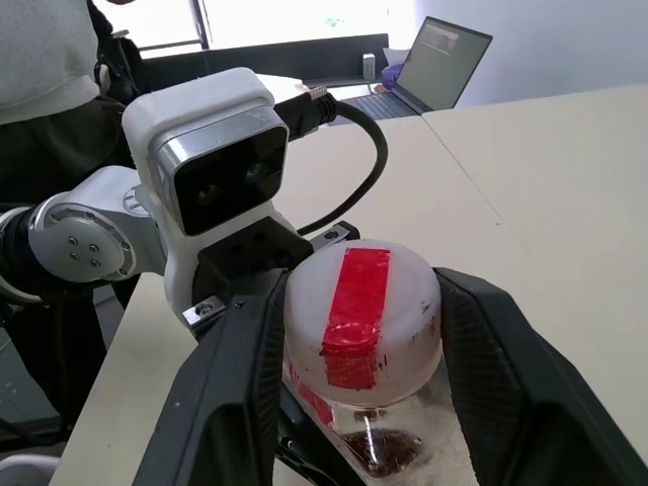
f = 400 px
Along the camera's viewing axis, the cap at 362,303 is 3.5 inches out.
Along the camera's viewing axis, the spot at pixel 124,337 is 13.2 inches out.
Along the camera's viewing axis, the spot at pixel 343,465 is 4.4 inches out.
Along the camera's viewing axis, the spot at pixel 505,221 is 16.2 inches out.
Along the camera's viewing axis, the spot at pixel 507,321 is 2.8 inches out.
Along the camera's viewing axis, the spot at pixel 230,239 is 6.2 inches out.
